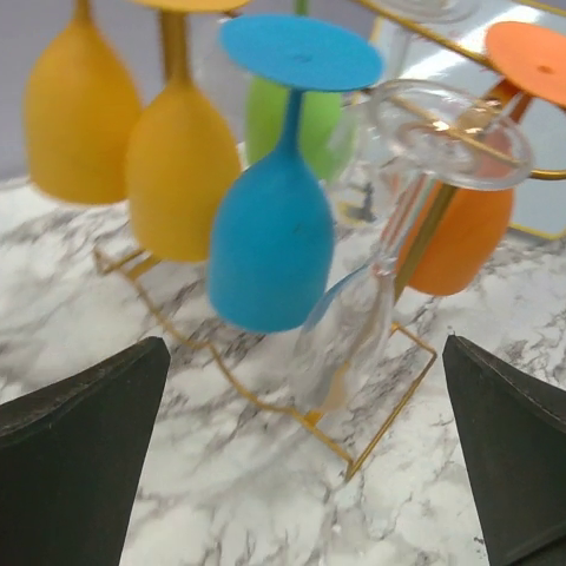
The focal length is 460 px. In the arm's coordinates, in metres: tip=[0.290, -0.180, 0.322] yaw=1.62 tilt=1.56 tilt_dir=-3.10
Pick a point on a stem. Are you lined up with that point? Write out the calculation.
Stem: pixel (175, 34)
Where the gripper would land if lowered vertically: (246, 541)
Gap right in the image ≈ -0.078 m
Gap up in the image ≈ 0.183 m
Image right, in the arm's axes = (cos(yaw), sin(yaw)) = (cos(1.62), sin(1.62)) = (-0.049, 0.999)
Image up, in the arm's axes = (-sin(yaw), cos(yaw)) = (-0.999, -0.049)
Move = gap right * image right + gap up * image up = -0.078 * (-0.049, 0.999) + 0.183 * (-0.999, -0.049) = (-0.179, -0.087) m
Goal = tip + move = (0.290, -0.180) + (-0.179, -0.087) = (0.111, -0.267) m
Distance to move = sqrt((-0.179)^2 + (-0.087)^2) = 0.199 m
Lined up (within 0.02 m)? 0.199 >= 0.02, so no
